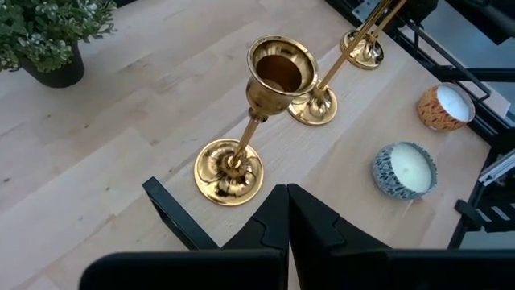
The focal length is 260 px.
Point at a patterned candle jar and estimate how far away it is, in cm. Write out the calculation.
Position in the image: (405, 167)
Edge pixels: (373, 170), (436, 170)
Size in the image = 436 - 373 = 63 px
Actual size ≈ 6.9 cm
Distance from the camera = focal length · actual size / size in the image = 260 · 6.9 / 63 = 28.5 cm
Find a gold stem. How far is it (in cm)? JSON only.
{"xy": [327, 77], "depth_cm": 27.3}
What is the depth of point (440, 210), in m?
0.49
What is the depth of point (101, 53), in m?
0.43
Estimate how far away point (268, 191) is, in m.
0.26
